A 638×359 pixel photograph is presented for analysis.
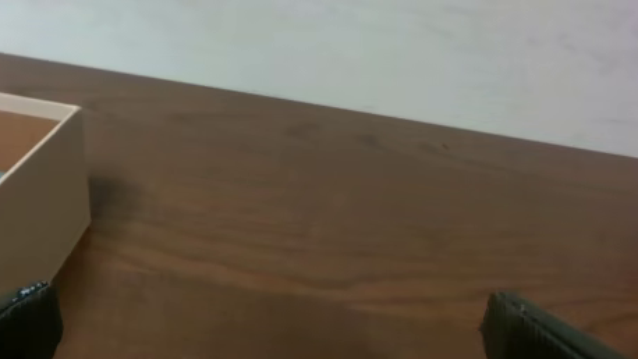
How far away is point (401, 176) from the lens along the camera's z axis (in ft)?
1.650

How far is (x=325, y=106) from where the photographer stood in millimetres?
618

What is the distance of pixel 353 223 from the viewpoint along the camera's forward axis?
41.3 centimetres

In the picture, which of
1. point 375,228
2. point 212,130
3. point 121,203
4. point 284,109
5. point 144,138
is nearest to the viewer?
point 121,203

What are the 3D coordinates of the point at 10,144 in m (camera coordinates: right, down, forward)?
(-0.217, -0.025, 0.294)

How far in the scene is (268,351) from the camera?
0.286 metres

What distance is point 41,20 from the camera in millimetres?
543

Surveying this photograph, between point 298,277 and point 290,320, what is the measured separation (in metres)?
0.041

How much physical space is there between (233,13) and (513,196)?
0.388m

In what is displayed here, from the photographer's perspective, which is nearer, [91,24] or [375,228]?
[375,228]

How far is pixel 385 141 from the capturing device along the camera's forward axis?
56.4cm

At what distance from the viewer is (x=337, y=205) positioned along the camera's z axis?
431 mm

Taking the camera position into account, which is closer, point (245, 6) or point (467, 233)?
point (467, 233)

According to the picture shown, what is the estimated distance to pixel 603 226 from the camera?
49.7cm

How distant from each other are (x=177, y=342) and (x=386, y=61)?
0.436 metres

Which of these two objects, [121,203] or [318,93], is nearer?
[121,203]

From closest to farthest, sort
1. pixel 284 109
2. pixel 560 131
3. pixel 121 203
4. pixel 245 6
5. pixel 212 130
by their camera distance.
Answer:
pixel 121 203 → pixel 212 130 → pixel 245 6 → pixel 284 109 → pixel 560 131

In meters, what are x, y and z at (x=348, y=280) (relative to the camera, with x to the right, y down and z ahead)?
(0.022, 0.077, 0.353)

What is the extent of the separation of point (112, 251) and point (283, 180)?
18.0cm

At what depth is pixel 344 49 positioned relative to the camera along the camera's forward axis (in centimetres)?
57.6

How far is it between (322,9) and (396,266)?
332 millimetres

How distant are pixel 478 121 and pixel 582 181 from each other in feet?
0.462

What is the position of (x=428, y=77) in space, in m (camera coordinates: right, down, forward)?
(0.140, -0.133, 0.599)
